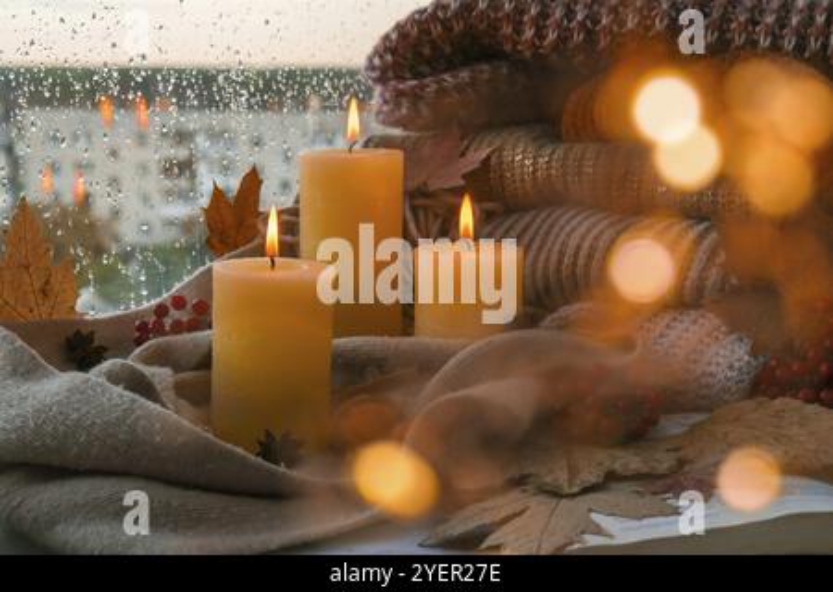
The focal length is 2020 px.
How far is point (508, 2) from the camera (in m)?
1.423
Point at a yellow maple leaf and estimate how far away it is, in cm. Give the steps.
Position in the image: (234, 215)
Edges: (215, 256), (256, 169)
Size in pixels = sqrt((256 - 215)^2 + (256 - 169)^2) = 96 px
Real size: about 7.1 cm
Depth = focal length * real size / size in pixels = 2020 * 7.1 / 96 = 149.4 cm
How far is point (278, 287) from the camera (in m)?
1.153
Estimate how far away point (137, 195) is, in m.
1.752
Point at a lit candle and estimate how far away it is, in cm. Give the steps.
Position in the image: (271, 348)
Edges: (256, 448), (273, 208)
Size in pixels = sqrt((273 - 256)^2 + (448 - 208)^2) = 241 px
Real size: about 13.9 cm
Depth = focal length * real size / size in pixels = 2020 * 13.9 / 241 = 116.5 cm
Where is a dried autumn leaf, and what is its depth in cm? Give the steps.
Position in the image: (543, 520)
Edges: (424, 542), (669, 504)
Size in pixels = sqrt((669 - 424)^2 + (542 - 504)^2) = 248 px
Real size: about 13.0 cm
Depth = focal length * real size / size in pixels = 2020 * 13.0 / 248 = 105.9 cm
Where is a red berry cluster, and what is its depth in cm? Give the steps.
Position in the image: (173, 319)
Edges: (136, 332), (210, 306)
Size in pixels = sqrt((210 - 136)^2 + (332 - 306)^2) = 78 px
Real size: about 5.3 cm
Depth = focal length * real size / size in pixels = 2020 * 5.3 / 78 = 137.3 cm
